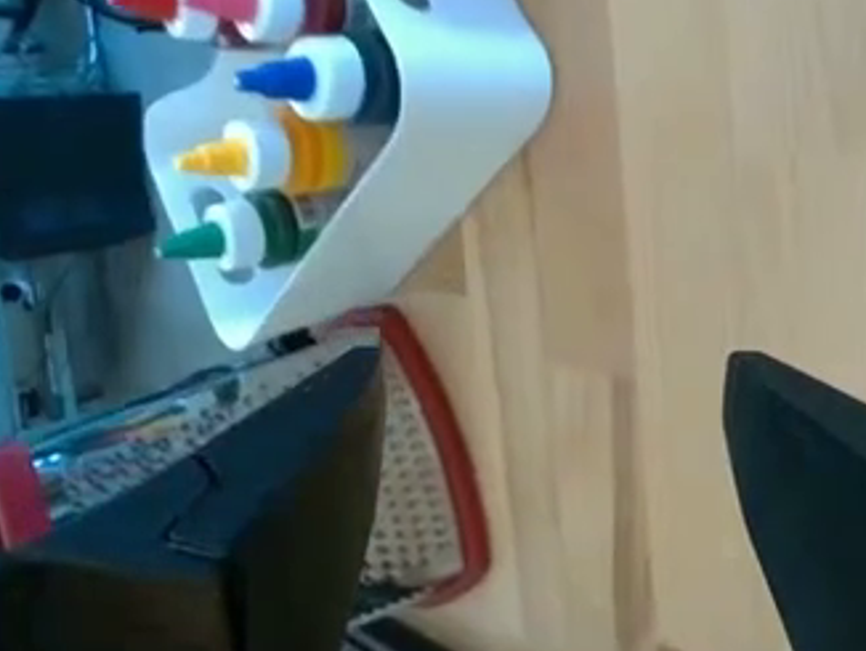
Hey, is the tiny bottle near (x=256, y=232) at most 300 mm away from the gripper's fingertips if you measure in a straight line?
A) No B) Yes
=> B)
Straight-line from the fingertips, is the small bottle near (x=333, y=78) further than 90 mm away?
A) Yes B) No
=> A)
